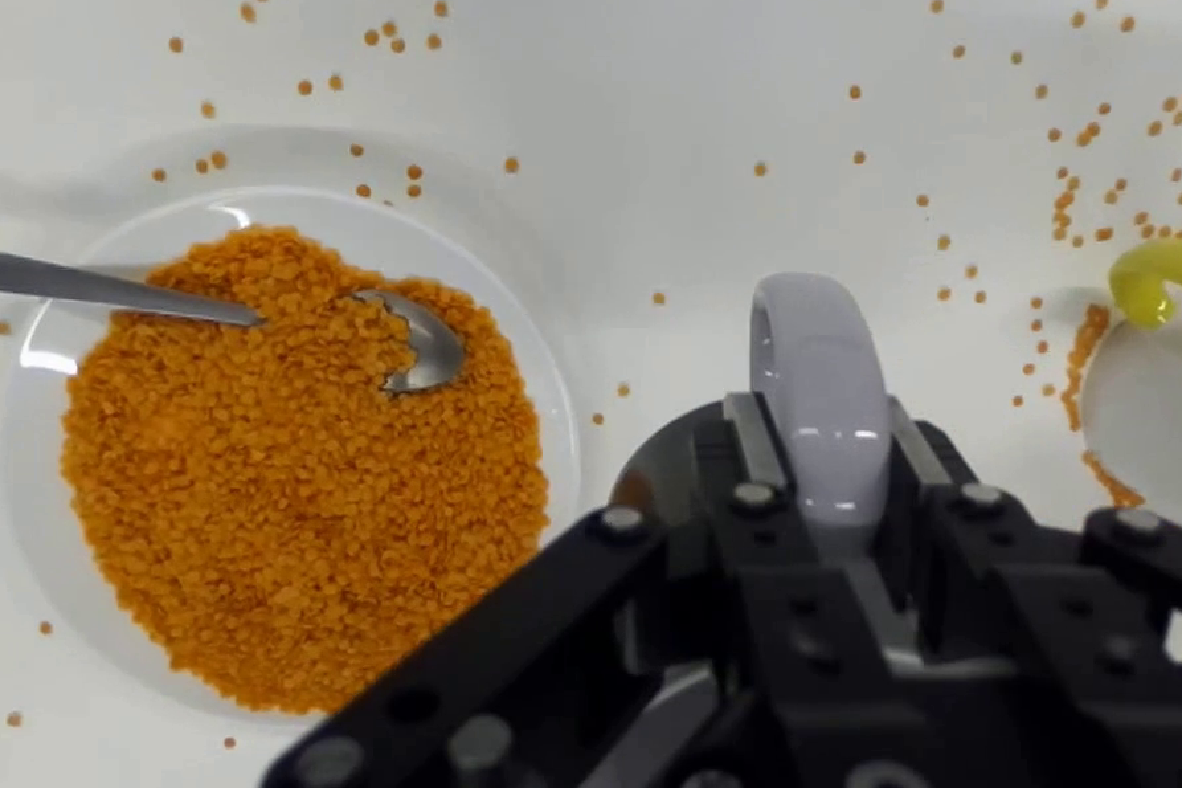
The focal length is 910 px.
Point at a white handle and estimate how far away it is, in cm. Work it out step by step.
Position in the image: (816, 376)
Edge pixels: (776, 429), (886, 394)
Apparent size = √((886 − 776)² + (429 − 394)²) = 115 px
Physical size ≈ 1.9 cm
Distance = focal length × physical size ÷ apparent size = 910 × 1.9 ÷ 115 = 15.0 cm
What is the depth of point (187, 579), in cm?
30.6
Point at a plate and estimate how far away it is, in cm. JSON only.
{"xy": [380, 241], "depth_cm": 29.7}
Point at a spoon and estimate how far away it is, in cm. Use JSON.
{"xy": [9, 274], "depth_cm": 27.4}
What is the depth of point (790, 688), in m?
0.081
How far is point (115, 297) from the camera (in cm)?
28.3
